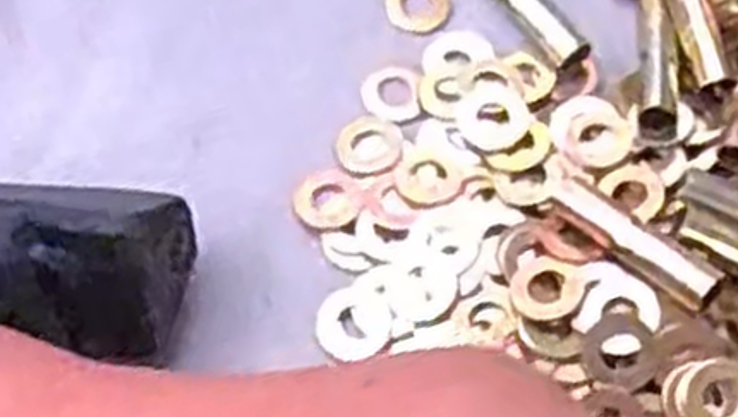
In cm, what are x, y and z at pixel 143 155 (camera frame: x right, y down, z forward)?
(-5.3, -1.2, 30.5)

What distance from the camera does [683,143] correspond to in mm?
296

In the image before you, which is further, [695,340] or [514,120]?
[514,120]

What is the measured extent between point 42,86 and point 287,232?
7.0 centimetres

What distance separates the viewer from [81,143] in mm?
305

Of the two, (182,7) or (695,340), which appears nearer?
(695,340)

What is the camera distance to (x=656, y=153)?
297mm

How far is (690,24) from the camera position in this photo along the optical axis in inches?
11.94

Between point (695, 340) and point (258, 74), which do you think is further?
point (258, 74)

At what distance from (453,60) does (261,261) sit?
0.231 ft

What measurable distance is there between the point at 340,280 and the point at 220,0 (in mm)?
82

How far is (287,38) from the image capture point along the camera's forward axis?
0.320 metres

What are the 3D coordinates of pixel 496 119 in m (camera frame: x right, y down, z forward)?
(0.031, -0.022, 0.307)

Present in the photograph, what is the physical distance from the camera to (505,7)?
0.323 meters

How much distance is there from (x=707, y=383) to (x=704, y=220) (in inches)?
1.51

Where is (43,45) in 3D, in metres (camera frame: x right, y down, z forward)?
(-0.078, -0.039, 0.317)

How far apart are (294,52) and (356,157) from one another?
0.110 ft

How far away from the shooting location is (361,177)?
301 millimetres

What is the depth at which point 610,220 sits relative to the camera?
0.934ft

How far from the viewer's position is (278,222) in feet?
0.978
